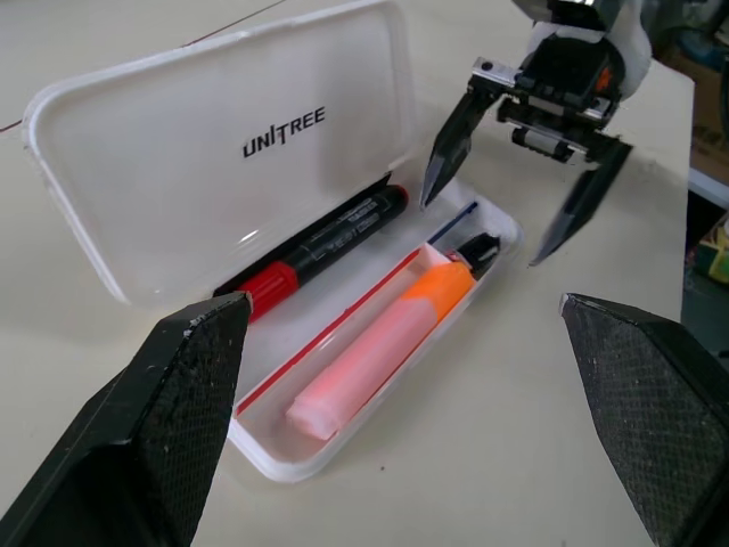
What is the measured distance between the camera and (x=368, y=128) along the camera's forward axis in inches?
9.96

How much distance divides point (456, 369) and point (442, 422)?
0.029 m

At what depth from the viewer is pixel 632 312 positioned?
81 millimetres

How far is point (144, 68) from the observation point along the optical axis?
15.0 centimetres

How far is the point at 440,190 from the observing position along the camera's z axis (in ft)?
0.852

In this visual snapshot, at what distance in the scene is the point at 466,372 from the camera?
22.0 centimetres

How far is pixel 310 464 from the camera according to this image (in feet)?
0.569

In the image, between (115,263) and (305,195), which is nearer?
(115,263)

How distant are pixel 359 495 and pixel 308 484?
0.021 meters

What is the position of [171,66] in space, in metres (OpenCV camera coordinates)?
(-0.069, -0.074, 0.158)

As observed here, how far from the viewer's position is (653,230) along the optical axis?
1.070ft

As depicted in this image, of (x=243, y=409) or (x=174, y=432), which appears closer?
(x=174, y=432)

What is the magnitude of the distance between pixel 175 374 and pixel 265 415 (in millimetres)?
125

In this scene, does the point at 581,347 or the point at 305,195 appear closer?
the point at 581,347

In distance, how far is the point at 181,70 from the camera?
16.1 centimetres

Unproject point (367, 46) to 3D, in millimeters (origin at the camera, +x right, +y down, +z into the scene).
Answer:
(1, -119, 232)

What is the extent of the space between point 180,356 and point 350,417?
120 mm
